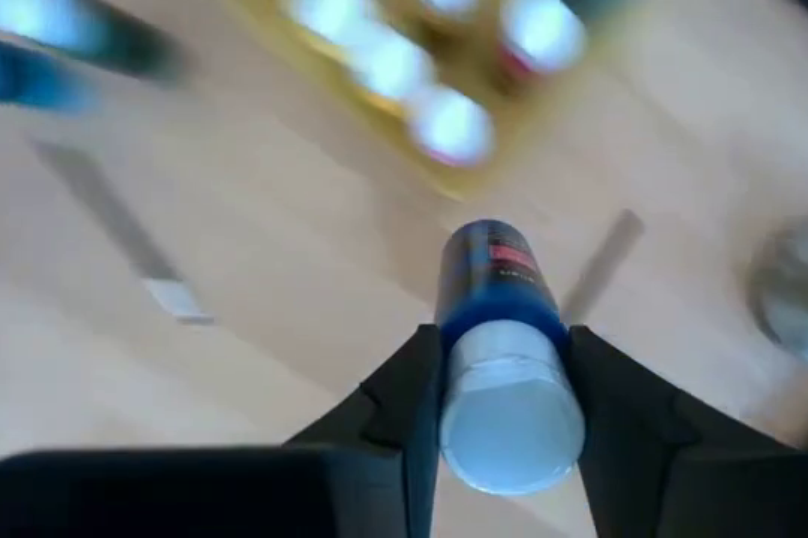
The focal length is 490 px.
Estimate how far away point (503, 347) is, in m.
0.091
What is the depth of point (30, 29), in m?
0.210
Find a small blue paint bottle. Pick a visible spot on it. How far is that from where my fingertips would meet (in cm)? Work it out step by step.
Where the fingertips would meet: at (508, 349), depth ≈ 10.9 cm
Small blue paint bottle: at (30, 81), depth ≈ 27.7 cm
Ahead = object depth − fingertip depth = 27.7 − 10.9 = 16.8 cm
Right of the fingertips ≈ -25.7 cm
Down from the fingertips ≈ -12.5 cm
Distance = √(ahead² + right² + down²) = √(16.8² + (-25.7)² + (-12.5)²) = 33.2 cm
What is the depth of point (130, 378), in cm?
32.9
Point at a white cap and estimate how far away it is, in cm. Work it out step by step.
Pixel: (512, 419)
Opposite edges: (503, 493), (528, 325)
Size in pixels = √((528 − 503)² + (493 − 325)²) = 170 px
Real size ≈ 3.1 cm
Depth = focal length × real size / size in pixels = 490 × 3.1 / 170 = 8.9 cm
